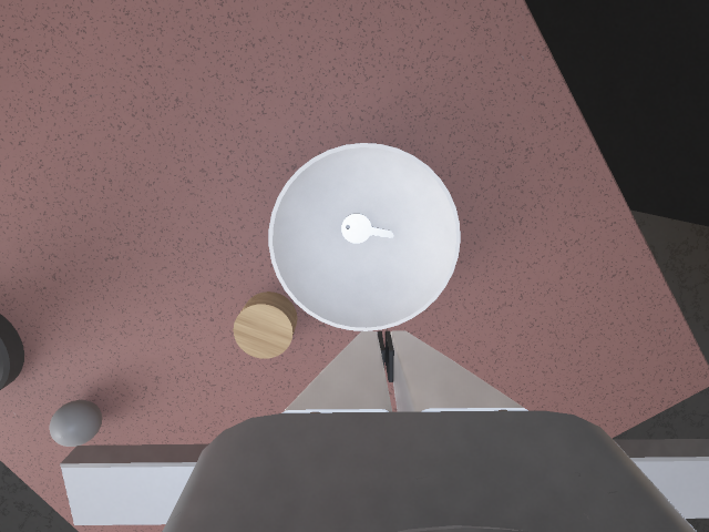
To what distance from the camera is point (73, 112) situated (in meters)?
0.325

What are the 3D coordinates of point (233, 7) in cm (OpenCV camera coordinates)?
(-8.9, -19.1, 30.7)

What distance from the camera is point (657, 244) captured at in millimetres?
1171

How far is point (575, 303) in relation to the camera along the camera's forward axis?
372 mm

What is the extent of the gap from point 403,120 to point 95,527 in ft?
1.660

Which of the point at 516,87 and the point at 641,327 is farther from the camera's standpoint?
the point at 641,327

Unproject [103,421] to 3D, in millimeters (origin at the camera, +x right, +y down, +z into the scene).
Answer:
(-241, 150, 400)

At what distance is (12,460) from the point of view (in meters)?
0.411

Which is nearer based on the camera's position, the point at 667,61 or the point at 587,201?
the point at 587,201

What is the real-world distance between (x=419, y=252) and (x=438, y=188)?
0.195ft

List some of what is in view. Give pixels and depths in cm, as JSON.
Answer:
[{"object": "bowl", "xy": [376, 264], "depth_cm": 35.6}, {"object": "ball", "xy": [75, 422], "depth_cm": 36.1}, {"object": "cylinder", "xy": [266, 325], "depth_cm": 34.2}, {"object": "key", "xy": [361, 228], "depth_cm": 34.4}]

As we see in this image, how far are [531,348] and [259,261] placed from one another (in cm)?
25.8

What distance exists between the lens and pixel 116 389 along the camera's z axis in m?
0.391

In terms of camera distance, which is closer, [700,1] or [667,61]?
[700,1]

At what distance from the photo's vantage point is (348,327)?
0.335 meters

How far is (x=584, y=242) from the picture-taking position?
0.357 metres

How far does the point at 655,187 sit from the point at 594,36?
25.8 centimetres

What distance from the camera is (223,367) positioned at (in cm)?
38.6
